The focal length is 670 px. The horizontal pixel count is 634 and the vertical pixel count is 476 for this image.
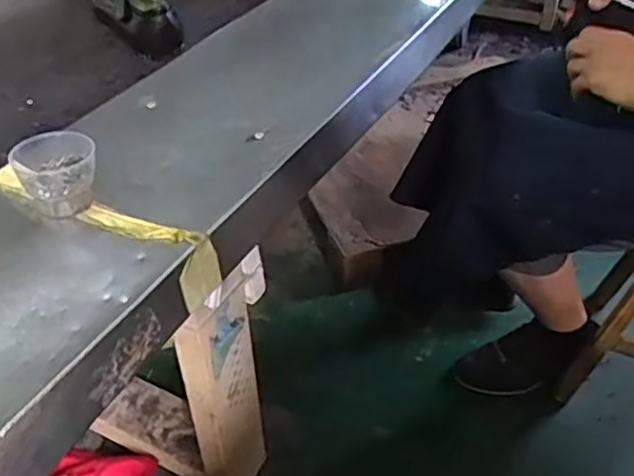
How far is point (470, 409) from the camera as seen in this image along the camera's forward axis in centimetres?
121.0

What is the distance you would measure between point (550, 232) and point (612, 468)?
536mm

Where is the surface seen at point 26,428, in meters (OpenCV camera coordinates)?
(-0.171, 0.112, 0.394)

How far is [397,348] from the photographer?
52.09 inches

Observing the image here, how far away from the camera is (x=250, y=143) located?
0.634 metres

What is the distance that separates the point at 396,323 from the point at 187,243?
3.100ft

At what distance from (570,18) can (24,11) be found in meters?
0.792

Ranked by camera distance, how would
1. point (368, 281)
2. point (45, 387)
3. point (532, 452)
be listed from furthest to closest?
1. point (368, 281)
2. point (532, 452)
3. point (45, 387)

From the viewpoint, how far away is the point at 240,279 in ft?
2.794

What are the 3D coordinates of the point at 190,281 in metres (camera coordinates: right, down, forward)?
(-0.096, 0.033, 0.508)

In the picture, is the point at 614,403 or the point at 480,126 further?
the point at 614,403

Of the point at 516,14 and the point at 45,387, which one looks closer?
the point at 45,387

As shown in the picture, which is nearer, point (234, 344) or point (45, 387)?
point (45, 387)

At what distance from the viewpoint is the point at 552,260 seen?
958 millimetres

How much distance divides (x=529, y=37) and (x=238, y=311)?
6.348 ft

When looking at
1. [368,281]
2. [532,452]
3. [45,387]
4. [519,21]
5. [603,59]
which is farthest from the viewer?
[519,21]

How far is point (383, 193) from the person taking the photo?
1.539 meters

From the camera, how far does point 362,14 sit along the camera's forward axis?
877 millimetres

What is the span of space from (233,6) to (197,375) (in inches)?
21.26

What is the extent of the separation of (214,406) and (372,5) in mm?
572

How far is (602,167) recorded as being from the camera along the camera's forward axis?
2.732 ft

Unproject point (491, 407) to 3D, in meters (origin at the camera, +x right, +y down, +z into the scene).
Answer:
(0.315, 0.306, 1.217)

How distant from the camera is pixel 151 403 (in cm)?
112.7
